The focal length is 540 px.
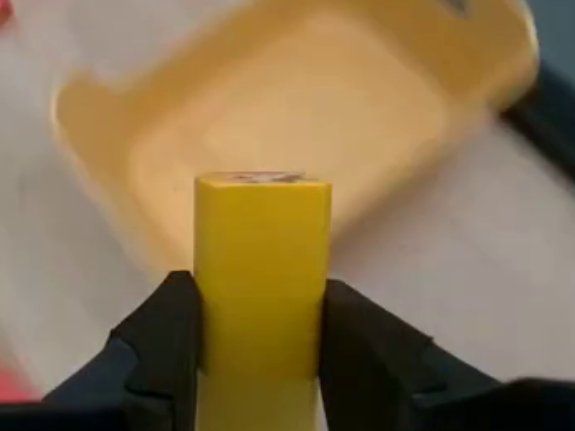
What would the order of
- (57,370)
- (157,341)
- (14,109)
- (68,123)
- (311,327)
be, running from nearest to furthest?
(157,341), (311,327), (68,123), (57,370), (14,109)

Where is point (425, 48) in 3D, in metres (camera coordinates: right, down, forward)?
(0.074, -0.091, 0.304)

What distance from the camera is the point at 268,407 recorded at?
0.099 meters

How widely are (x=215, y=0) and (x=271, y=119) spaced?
0.337 feet

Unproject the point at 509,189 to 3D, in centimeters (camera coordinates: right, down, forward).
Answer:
(11.7, -1.4, 30.9)

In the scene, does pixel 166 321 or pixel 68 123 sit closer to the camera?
pixel 166 321

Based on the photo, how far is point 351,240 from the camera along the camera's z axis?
0.985ft

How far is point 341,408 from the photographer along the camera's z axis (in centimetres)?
8.7

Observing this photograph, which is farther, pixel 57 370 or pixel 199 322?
pixel 57 370

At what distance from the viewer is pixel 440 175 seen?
1.026 feet

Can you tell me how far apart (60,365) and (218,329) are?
225 mm

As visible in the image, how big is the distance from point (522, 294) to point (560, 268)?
2.4cm

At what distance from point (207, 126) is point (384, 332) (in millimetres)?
258

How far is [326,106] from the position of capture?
324mm

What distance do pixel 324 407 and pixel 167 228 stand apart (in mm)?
222

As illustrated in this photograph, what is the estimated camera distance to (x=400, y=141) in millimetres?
313

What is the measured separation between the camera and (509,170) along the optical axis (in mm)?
313

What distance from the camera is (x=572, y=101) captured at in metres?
0.317

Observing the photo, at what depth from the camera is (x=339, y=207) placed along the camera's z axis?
0.302 meters

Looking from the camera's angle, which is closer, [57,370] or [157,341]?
[157,341]

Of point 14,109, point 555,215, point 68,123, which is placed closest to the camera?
point 68,123

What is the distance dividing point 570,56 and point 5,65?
0.354 m

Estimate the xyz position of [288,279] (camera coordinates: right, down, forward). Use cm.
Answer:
(0.0, 1.1, 9.6)
